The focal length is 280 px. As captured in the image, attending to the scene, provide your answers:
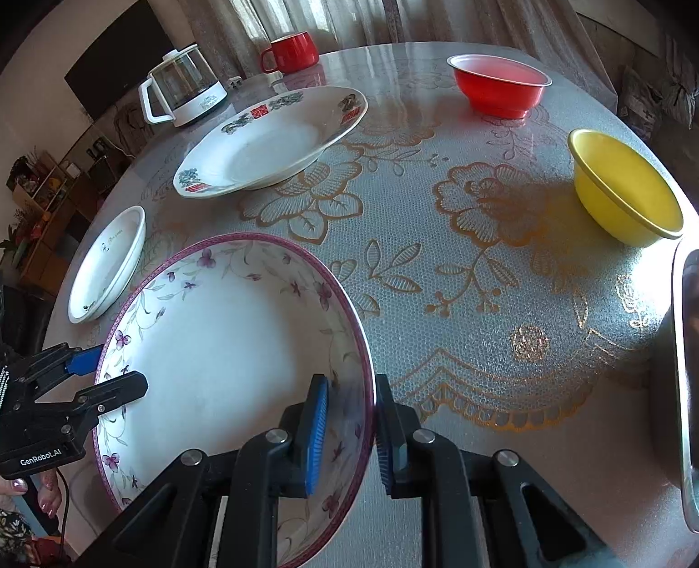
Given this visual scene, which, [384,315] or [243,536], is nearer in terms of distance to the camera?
[243,536]

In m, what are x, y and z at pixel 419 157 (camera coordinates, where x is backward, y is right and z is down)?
(-0.209, 0.057, -0.105)

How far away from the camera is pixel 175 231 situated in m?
0.239

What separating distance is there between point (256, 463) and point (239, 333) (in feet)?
0.338

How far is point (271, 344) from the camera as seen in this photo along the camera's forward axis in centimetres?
14.4

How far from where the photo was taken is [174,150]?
386mm

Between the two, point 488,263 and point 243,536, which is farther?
point 488,263

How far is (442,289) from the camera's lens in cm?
14.6

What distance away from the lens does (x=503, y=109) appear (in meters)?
0.212

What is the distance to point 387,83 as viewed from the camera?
0.316 metres

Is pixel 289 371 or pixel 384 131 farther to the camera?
pixel 384 131

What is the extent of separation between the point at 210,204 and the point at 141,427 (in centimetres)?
20.7

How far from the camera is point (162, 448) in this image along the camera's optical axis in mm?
123

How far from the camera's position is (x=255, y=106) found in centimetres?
28.3

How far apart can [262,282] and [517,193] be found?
0.187 meters

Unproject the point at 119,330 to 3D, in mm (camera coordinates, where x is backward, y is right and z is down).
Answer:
(-157, -175, 31)

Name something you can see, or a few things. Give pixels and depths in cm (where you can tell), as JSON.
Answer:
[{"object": "red bowl", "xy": [500, 84]}, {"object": "yellow bowl", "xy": [626, 187]}, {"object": "steel bowl", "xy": [694, 382]}, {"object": "round table", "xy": [469, 264], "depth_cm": 15.0}]

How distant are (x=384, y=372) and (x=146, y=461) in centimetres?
16.8
